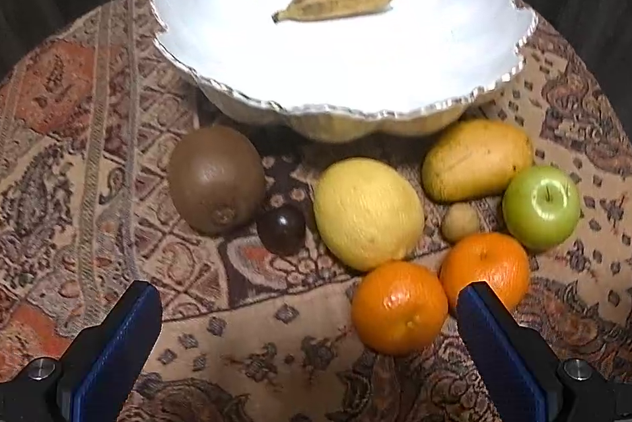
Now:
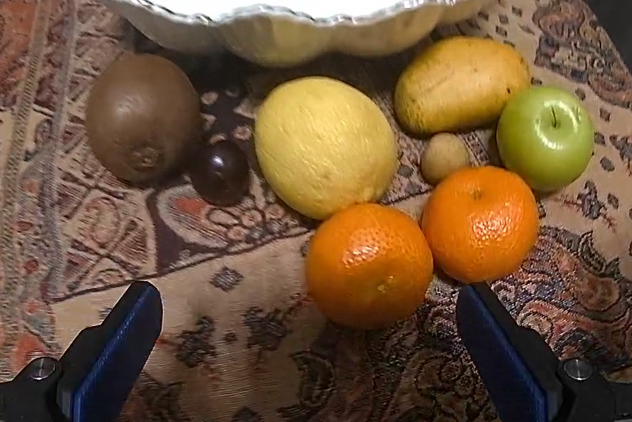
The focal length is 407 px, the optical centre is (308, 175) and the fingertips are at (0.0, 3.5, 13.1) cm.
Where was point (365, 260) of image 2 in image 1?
[399, 304]
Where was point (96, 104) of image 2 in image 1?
[181, 170]
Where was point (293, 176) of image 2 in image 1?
[347, 239]
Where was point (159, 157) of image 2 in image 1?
[234, 215]
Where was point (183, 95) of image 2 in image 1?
[255, 166]
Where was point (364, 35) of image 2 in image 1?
[402, 125]
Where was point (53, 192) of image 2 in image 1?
[130, 234]
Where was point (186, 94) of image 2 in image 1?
[257, 165]
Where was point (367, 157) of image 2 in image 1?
[402, 227]
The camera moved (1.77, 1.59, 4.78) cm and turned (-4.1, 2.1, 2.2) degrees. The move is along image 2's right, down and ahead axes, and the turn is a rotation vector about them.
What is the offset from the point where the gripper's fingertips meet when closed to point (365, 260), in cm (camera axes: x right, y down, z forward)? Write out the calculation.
Match in image 1: (399, 304)
Lens distortion: too large to triangulate
Depth by eye ≈ 13.0 cm
Right of the camera = (x - centre x) × depth / focal length = (365 - 308) × 13.0 / 407 = 1.8 cm
Down from the camera = (y - centre y) × depth / focal length = (260 - 175) × 13.0 / 407 = 2.7 cm
Offset = (right, down, depth) - fingertips = (1.8, 2.7, 13.0) - (0.0, 3.5, 13.1) = (1.8, -0.8, -0.1) cm
Is that point where the fingertips would close? yes
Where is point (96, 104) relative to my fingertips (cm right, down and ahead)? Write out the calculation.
Match in image 1: (181, 170)
Lens distortion: too large to triangulate
Depth by eye ≈ 16.0 cm
Right of the camera ≈ -9.4 cm
Down from the camera ≈ -3.1 cm
Offset = (right, down, depth) - fingertips = (-9.4, -3.1, 16.0) - (0.0, 3.5, 13.1) = (-9.4, -6.6, 2.9) cm
Is that point where the fingertips would close? no
